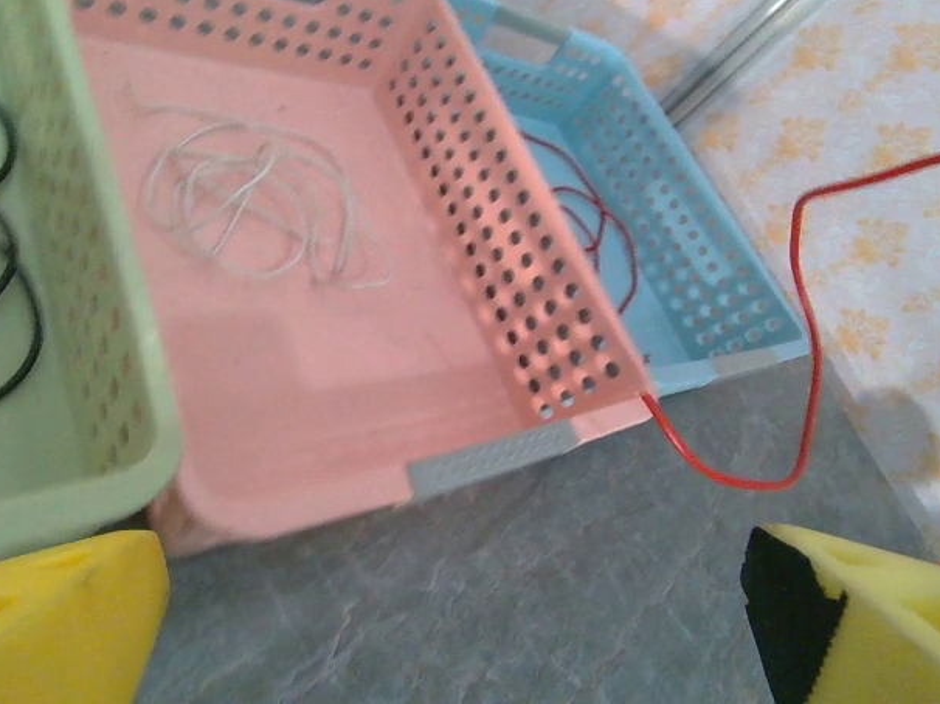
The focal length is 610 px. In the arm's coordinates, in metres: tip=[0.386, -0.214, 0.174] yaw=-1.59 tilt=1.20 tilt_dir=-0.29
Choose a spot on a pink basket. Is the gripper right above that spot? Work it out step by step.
Pink basket: pixel (315, 389)
Spot straight below the gripper: (185, 688)
Error right in the image ≈ 0.026 m
Error up in the image ≈ 0.121 m
Image right, in the arm's axes = (cos(yaw), sin(yaw)) = (cos(-1.59), sin(-1.59)) = (-0.019, -1.000)
Image up, in the arm's axes = (-sin(yaw), cos(yaw)) = (1.000, -0.019)
Move = error right * image right + error up * image up = 0.026 * (-0.019, -1.000) + 0.121 * (1.000, -0.019) = (0.121, -0.028) m
Target = tip + move = (0.386, -0.214) + (0.121, -0.028) = (0.507, -0.242) m
Length of the move = sqrt(0.121^2 + (-0.028)^2) = 0.124 m
Lined up (within 0.02 m)? 0.124 >= 0.02, so no
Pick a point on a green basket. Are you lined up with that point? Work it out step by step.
Green basket: pixel (76, 448)
Spot straight below the gripper: (185, 688)
Error right in the image ≈ -0.056 m
Error up in the image ≈ 0.068 m
Image right, in the arm's axes = (cos(yaw), sin(yaw)) = (cos(-1.59), sin(-1.59)) = (-0.019, -1.000)
Image up, in the arm's axes = (-sin(yaw), cos(yaw)) = (1.000, -0.019)
Move = error right * image right + error up * image up = -0.056 * (-0.019, -1.000) + 0.068 * (1.000, -0.019) = (0.069, 0.055) m
Target = tip + move = (0.386, -0.214) + (0.069, 0.055) = (0.455, -0.159) m
Length of the move = sqrt(0.069^2 + 0.055^2) = 0.088 m
Lined up (within 0.02 m)? 0.088 >= 0.02, so no
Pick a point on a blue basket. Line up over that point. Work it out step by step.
Blue basket: pixel (708, 317)
Spot straight below the gripper: (185, 688)
Error right in the image ≈ 0.307 m
Error up in the image ≈ 0.264 m
Image right, in the arm's axes = (cos(yaw), sin(yaw)) = (cos(-1.59), sin(-1.59)) = (-0.019, -1.000)
Image up, in the arm's axes = (-sin(yaw), cos(yaw)) = (1.000, -0.019)
Move = error right * image right + error up * image up = 0.307 * (-0.019, -1.000) + 0.264 * (1.000, -0.019) = (0.258, -0.312) m
Target = tip + move = (0.386, -0.214) + (0.258, -0.312) = (0.644, -0.526) m
Length of the move = sqrt(0.258^2 + (-0.312)^2) = 0.405 m
Lined up already (within 0.02 m)? 0.405 >= 0.02, so no
